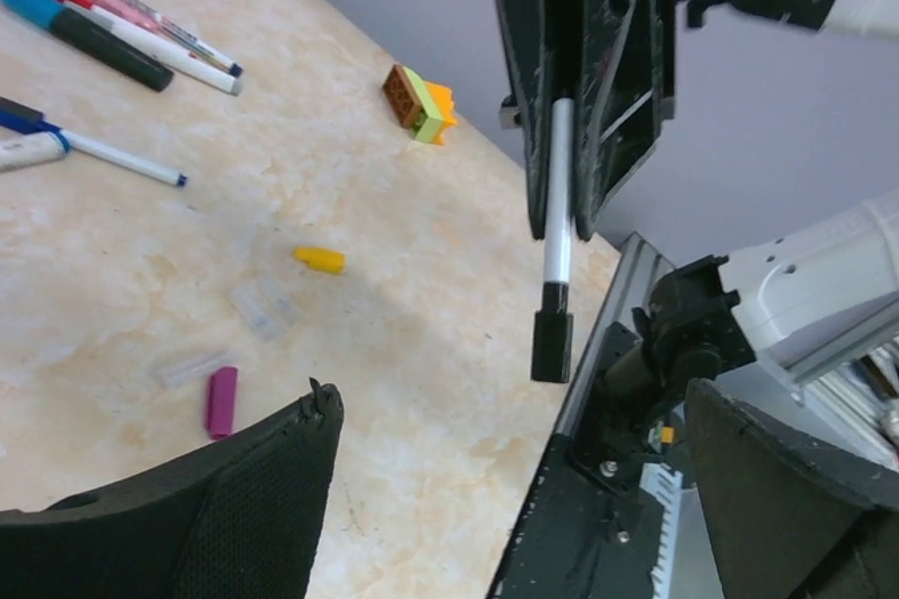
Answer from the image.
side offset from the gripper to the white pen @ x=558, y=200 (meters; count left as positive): -0.014
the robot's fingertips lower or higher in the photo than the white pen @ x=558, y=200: lower
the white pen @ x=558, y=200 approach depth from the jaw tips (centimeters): 7.8
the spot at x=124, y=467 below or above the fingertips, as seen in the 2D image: below
